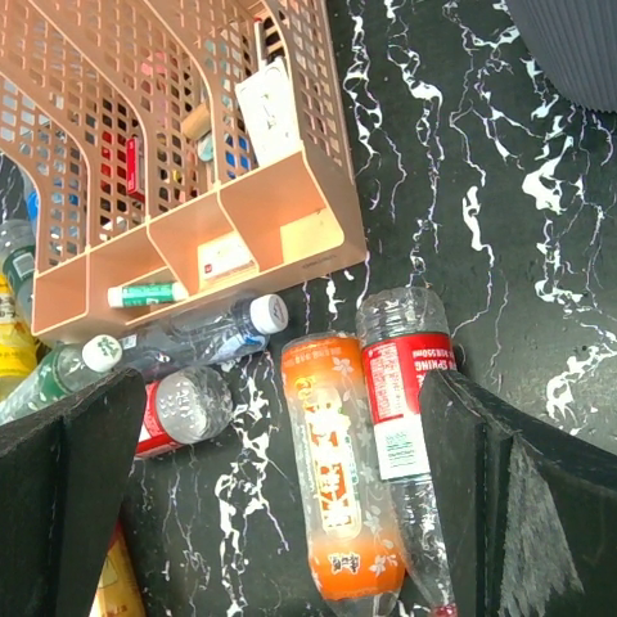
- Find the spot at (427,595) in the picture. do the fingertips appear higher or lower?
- In the picture, the fingertips appear higher than the spot at (427,595).
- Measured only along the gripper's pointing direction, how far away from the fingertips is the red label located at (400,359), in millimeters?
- Depth-wise, along the approach, the red label located at (400,359) lies in front of the fingers by 126 mm.
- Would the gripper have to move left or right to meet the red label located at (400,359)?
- Horizontally, the red label located at (400,359) is offset from the gripper to the right.
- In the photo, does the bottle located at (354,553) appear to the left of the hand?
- No.
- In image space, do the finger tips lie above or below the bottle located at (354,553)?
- The finger tips appear above the bottle located at (354,553) in the 2D image.
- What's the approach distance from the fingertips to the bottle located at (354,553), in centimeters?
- Along the gripper's pointing direction, the bottle located at (354,553) lies ahead of the fingertips by 2.4 cm.
